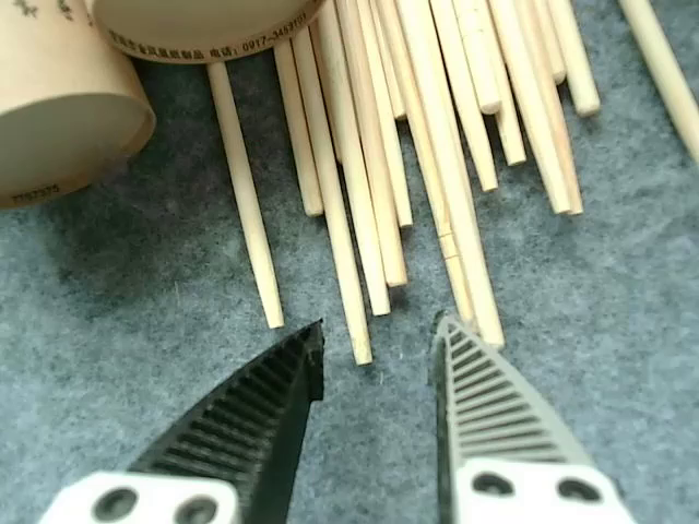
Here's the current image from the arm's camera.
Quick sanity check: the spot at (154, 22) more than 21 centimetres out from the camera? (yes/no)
No
